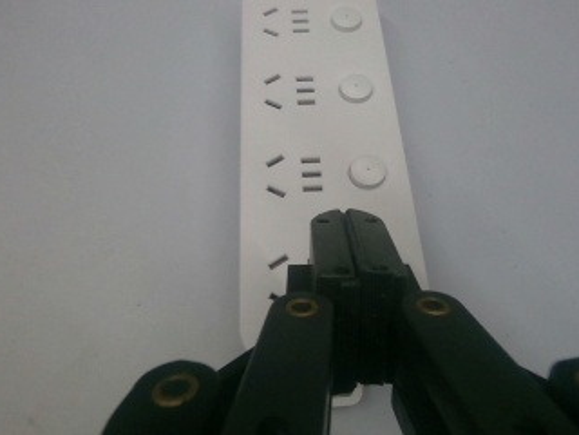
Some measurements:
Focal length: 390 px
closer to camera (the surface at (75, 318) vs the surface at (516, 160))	surface at (75, 318)
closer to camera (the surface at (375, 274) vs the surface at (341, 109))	surface at (375, 274)
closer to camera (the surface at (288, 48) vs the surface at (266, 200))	surface at (266, 200)
